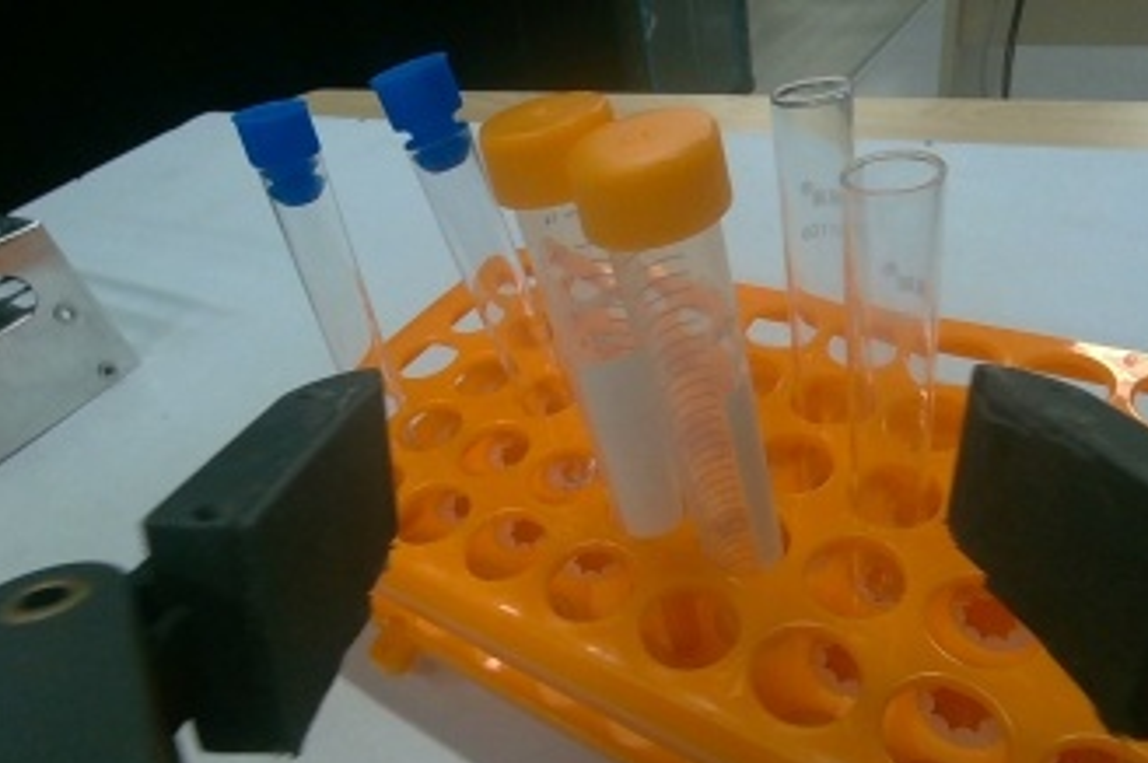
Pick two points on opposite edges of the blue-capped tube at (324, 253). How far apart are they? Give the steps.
Physical size ≈ 1.3 cm
Opposite edges: (297, 265), (348, 244)
Size in the image = √((348 - 297)² + (265 - 244)²) = 55 px
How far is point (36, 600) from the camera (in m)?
0.063
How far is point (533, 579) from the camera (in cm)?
15.3
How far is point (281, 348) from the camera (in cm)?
33.9
